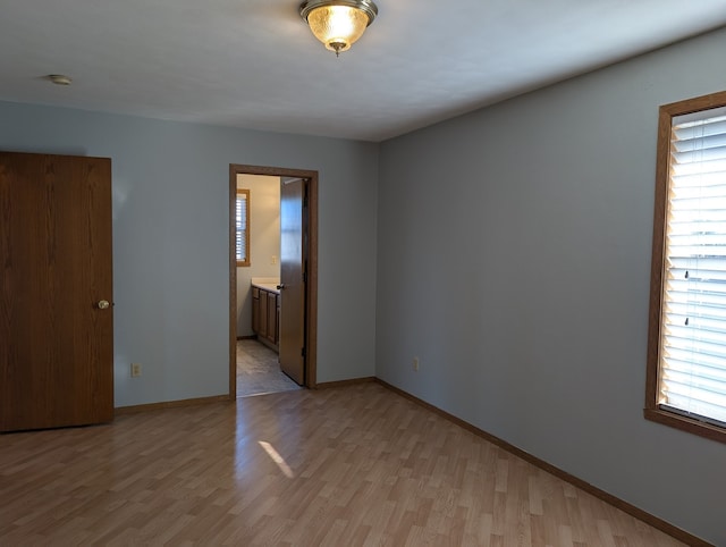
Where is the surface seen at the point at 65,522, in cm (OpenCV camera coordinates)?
(-150, 126, 263)

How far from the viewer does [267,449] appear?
361 cm

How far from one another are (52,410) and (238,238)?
13.1 ft

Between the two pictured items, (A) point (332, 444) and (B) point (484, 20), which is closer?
(B) point (484, 20)

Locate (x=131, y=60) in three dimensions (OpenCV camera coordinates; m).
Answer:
(-1.27, -1.16, 2.85)

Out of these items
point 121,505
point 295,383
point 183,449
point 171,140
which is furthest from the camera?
point 295,383

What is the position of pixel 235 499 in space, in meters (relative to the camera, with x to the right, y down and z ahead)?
(-0.71, 1.26, 2.90)

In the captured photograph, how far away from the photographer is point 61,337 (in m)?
3.89

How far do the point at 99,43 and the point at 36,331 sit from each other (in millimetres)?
2270

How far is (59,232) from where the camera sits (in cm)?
384

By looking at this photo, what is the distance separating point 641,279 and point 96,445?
362 centimetres

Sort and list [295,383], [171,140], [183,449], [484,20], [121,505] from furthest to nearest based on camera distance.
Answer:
[295,383] > [171,140] > [183,449] > [121,505] > [484,20]

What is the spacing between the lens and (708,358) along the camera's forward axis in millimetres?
2469

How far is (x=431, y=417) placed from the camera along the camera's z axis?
4324mm

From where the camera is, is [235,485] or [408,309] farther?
[408,309]

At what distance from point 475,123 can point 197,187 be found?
7.73 ft

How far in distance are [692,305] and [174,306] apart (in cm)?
372

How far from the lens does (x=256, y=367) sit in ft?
19.4

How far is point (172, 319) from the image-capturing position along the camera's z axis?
4.43 meters

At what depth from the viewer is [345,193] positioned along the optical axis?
16.8 ft

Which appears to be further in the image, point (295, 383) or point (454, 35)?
point (295, 383)

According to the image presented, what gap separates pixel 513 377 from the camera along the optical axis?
3.58m

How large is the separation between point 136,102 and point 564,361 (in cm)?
341
